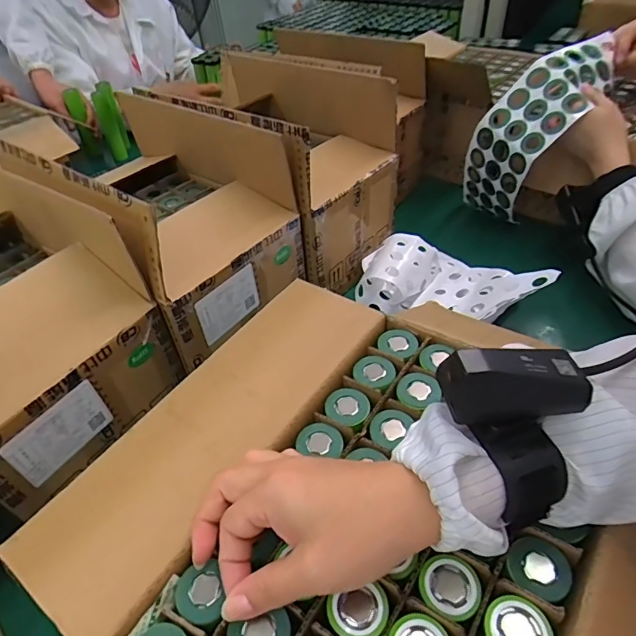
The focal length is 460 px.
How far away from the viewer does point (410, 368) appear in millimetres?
357

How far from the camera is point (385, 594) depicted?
0.25 metres

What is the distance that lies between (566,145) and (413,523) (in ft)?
1.88

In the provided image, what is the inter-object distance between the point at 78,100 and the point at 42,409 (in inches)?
31.95

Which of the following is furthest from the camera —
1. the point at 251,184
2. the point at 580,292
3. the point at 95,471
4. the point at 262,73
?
the point at 262,73

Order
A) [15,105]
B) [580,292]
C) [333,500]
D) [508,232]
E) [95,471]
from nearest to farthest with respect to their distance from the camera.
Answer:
[333,500] → [95,471] → [580,292] → [508,232] → [15,105]

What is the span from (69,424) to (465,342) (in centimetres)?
33.9

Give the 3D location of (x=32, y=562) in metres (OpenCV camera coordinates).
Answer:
(-0.166, 0.142, 0.267)

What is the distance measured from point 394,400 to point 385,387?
13mm

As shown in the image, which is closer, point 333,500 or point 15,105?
point 333,500

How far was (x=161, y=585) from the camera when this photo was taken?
0.26 meters

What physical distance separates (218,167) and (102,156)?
24.11 inches

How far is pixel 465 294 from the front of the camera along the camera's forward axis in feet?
1.98

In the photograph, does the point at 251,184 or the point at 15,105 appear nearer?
the point at 251,184

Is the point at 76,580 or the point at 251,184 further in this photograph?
the point at 251,184

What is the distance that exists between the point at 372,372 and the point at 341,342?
3.5 cm

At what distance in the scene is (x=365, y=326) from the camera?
38.3cm

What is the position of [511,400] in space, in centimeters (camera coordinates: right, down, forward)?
(9.5, 4.1, 22.6)

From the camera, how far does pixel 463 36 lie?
1.05 m

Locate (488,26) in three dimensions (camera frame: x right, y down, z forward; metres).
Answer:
(0.426, -0.730, 1.150)

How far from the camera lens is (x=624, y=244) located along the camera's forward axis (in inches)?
21.31

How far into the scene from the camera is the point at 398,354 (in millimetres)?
369

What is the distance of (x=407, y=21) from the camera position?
1.14m
